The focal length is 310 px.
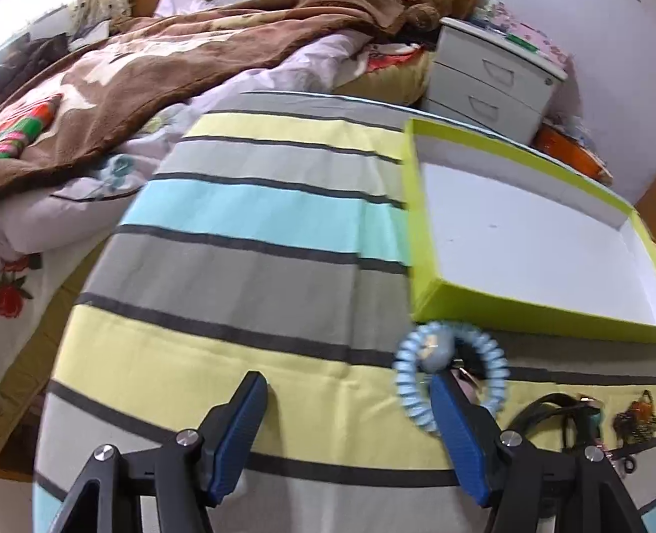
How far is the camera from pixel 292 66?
0.462m

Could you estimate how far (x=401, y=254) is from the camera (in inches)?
6.53

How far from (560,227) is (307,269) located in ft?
0.699

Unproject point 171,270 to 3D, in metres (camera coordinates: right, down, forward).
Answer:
(-0.083, 0.001, 0.148)

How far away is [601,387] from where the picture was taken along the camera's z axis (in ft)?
0.411

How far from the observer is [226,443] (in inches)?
2.58

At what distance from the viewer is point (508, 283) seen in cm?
16.0

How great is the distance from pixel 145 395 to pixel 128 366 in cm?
1.8

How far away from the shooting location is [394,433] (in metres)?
0.111

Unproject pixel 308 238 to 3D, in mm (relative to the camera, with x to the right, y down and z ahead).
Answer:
(-11, -15, 167)

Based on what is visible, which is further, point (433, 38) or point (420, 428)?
point (433, 38)

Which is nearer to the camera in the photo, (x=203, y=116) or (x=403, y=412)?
(x=403, y=412)

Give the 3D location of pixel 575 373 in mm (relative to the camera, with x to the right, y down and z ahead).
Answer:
(147, 60, 131)

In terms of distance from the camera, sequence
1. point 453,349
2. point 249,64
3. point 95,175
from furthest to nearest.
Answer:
point 249,64 → point 95,175 → point 453,349

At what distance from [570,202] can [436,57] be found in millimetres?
815

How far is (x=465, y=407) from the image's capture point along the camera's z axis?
82 mm

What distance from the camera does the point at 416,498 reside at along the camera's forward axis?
94 millimetres

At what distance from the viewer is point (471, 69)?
728mm

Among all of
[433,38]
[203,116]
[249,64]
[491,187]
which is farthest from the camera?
[433,38]

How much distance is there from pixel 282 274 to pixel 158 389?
81 mm

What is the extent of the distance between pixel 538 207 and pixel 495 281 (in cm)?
11.3

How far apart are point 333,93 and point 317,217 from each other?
57.5 centimetres

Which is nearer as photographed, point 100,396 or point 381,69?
point 100,396
